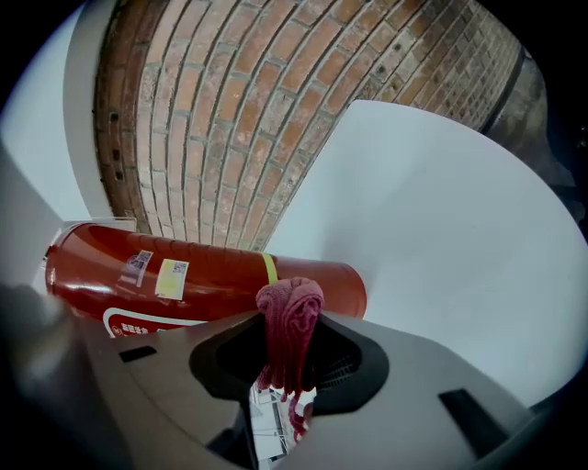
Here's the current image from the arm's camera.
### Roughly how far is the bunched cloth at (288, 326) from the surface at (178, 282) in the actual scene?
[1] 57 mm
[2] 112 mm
[2]

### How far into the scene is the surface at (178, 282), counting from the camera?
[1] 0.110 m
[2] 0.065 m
[1]

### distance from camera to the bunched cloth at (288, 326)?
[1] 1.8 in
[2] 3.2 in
[2]

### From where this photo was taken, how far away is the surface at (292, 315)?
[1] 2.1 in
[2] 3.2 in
[2]

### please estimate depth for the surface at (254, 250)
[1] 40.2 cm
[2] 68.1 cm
[2]

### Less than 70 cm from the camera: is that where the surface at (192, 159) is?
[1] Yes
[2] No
[1]

